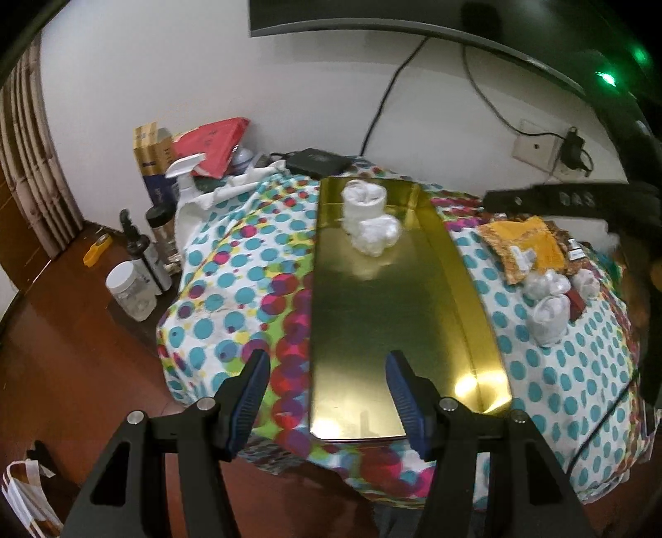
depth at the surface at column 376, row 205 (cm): 30
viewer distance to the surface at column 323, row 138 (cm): 49
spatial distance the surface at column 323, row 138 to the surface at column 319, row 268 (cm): 36
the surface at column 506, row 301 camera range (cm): 27
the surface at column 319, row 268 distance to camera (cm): 29
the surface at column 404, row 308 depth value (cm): 26
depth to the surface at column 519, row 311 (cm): 26
